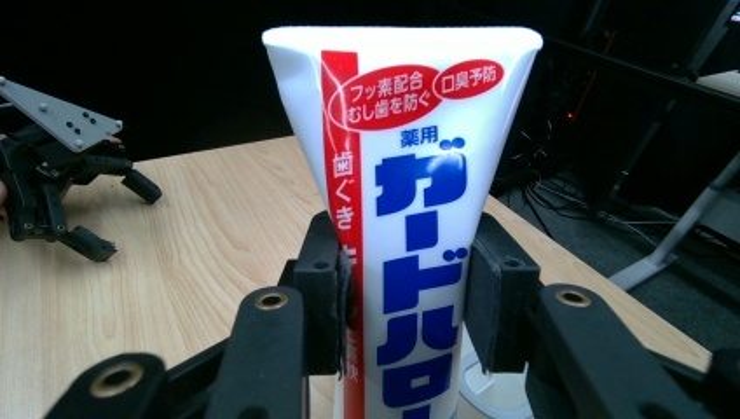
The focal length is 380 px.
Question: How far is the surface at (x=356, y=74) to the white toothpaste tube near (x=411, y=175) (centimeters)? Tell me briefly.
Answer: 2.2 cm or so.

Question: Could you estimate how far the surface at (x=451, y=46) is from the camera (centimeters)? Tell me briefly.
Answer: The camera is 6.7 cm from the surface at (x=451, y=46).

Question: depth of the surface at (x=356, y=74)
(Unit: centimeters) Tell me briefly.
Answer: 6.7 cm or so.

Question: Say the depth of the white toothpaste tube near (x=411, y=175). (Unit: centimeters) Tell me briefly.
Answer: Close to 7.6 cm.

